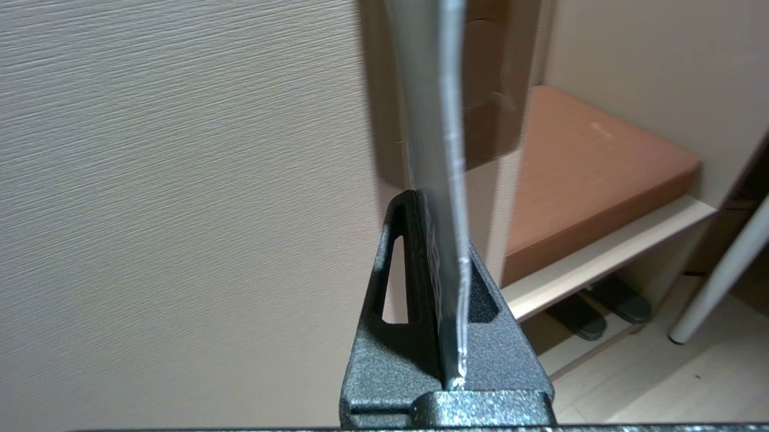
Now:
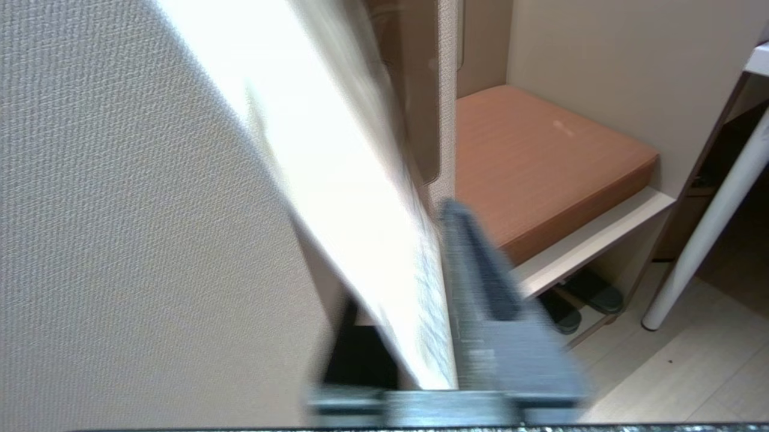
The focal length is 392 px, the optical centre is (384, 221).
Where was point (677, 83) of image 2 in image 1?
[726, 88]
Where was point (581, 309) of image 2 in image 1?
[607, 317]
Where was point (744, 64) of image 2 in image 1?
out of view
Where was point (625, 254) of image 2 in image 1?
[656, 263]
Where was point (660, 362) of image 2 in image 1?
[687, 376]
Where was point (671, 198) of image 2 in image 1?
[711, 207]
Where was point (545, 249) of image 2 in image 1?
[576, 251]
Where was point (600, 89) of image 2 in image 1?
[642, 92]
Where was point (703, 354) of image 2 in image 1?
[734, 372]
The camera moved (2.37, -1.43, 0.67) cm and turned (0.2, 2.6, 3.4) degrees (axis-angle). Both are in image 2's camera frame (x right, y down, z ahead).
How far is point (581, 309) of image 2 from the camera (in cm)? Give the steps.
In image 1: (607, 317)
Lens distortion: small
Corrected for the turn = (607, 317) rotated by (-0.2, -2.6, -3.4) degrees = (589, 304)
Parallax in x = 589 - 581 = 8 px, too small to triangulate
Depth by eye ≈ 99.5 cm
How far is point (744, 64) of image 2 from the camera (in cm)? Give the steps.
In image 1: out of view, so can't triangulate
Depth by eye ≈ 60.1 cm
